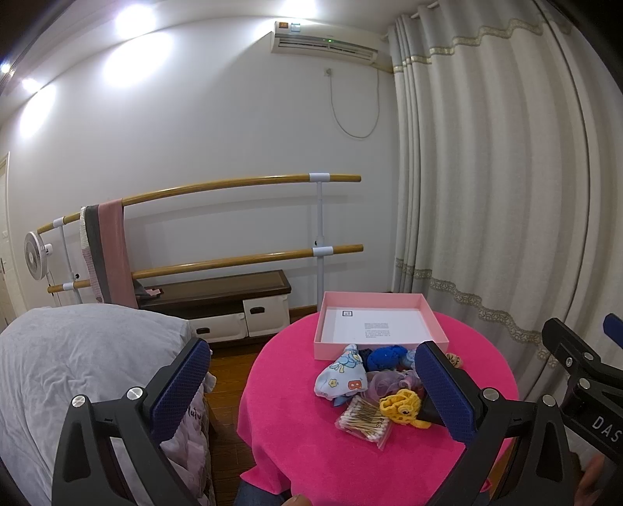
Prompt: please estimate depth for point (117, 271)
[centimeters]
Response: 129.4 centimeters

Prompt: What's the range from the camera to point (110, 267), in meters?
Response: 1.273 meters

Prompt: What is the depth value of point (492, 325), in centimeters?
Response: 124.3 centimeters

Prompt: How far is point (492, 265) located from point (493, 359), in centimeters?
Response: 103.2 centimeters

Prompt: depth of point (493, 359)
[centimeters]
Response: 43.7 centimeters

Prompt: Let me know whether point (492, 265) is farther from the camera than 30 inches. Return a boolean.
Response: true

